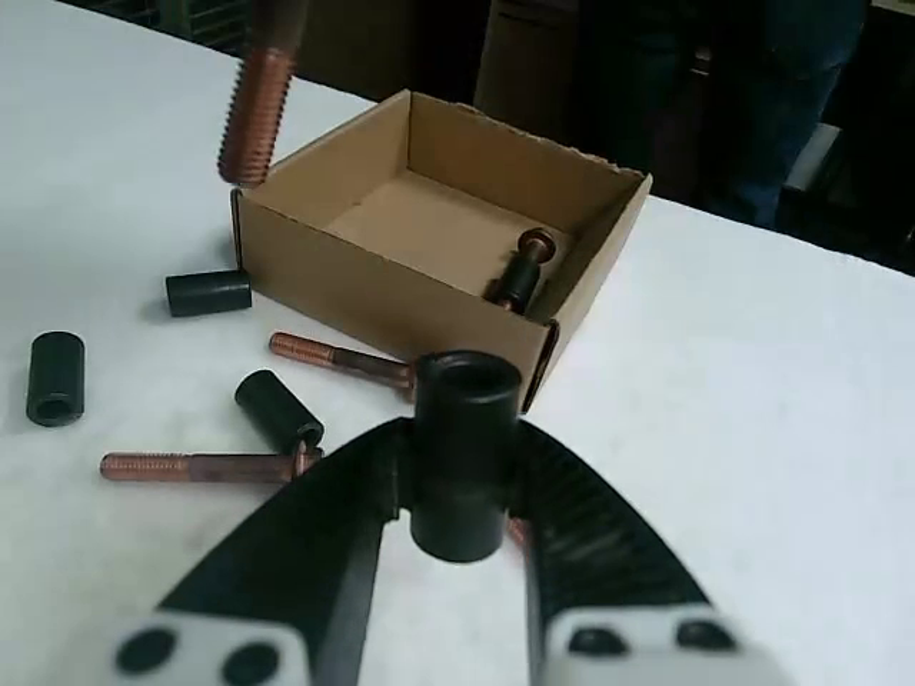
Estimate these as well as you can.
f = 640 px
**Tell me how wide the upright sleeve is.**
Approximately 0.018 m.

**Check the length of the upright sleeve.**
Approximately 0.044 m.

